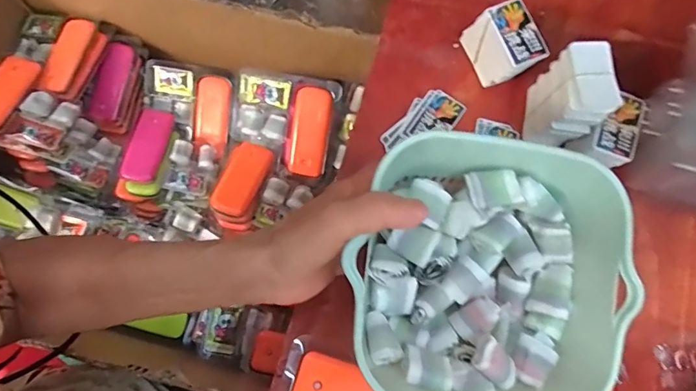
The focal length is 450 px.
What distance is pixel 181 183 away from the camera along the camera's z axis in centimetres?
56.3

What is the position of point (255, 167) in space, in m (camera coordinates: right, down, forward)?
(-0.113, -0.034, 0.544)

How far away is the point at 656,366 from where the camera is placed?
0.354 meters

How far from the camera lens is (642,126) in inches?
14.17

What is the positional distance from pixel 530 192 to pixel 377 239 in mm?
102

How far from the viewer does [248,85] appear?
552 millimetres

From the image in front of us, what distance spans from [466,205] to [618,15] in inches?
11.19

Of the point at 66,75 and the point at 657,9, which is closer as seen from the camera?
the point at 657,9

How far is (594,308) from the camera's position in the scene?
0.972 ft

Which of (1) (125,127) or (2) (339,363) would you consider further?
(1) (125,127)

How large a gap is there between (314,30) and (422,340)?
355 millimetres

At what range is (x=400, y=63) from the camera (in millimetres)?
401

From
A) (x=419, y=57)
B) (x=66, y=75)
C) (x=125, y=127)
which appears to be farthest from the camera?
(x=125, y=127)

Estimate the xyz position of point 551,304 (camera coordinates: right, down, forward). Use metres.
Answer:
(0.131, 0.071, 0.296)

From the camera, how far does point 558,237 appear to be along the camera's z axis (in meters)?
0.300

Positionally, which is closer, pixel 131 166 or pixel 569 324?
pixel 569 324

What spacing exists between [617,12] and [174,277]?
0.451m

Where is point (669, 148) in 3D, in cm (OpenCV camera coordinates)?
(24.8, -3.6, 36.2)

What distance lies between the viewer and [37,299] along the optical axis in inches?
11.03

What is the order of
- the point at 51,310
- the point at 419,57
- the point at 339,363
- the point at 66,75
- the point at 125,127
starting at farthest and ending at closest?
the point at 125,127, the point at 66,75, the point at 419,57, the point at 339,363, the point at 51,310

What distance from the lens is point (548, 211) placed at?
30.8cm

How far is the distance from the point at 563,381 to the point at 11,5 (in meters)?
0.655

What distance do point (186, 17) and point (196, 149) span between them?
6.31 inches
